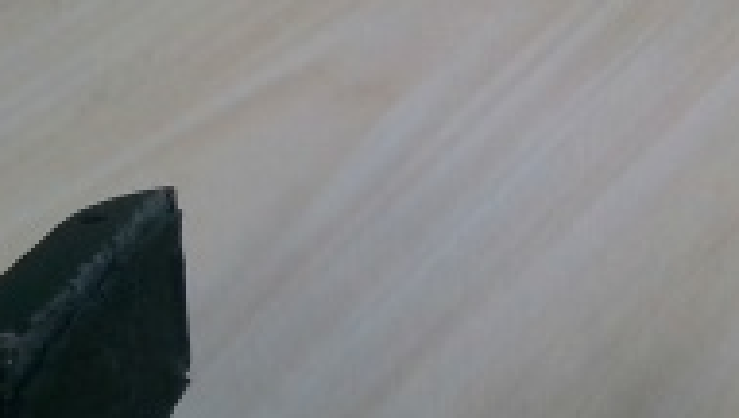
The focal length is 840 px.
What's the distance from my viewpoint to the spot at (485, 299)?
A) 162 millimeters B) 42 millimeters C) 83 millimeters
A)
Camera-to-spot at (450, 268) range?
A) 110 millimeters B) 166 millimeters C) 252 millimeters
B)
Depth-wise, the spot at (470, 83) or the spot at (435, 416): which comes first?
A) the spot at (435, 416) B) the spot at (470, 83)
A)
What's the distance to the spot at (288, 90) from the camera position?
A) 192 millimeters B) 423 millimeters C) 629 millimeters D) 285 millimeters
A)
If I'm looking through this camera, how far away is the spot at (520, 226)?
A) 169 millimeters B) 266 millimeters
A)
